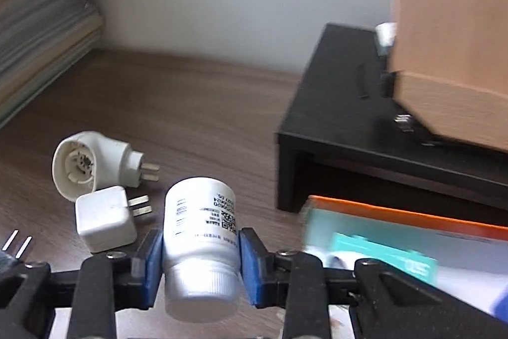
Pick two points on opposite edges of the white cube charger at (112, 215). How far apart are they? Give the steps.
True span: about 4.5 cm
Edges: (105, 188), (121, 245)
Apparent span = sqrt((121 - 105)^2 + (245 - 188)^2) = 59 px
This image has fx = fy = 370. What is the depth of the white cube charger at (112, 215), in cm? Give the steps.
Depth = focal length * true span / apparent span = 370 * 4.5 / 59 = 28.2 cm
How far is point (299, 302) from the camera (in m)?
0.072
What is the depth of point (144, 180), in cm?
32.7
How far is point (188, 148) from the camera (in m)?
0.351
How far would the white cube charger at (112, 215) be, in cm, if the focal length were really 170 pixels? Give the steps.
Depth = focal length * true span / apparent span = 170 * 4.5 / 59 = 13.0 cm
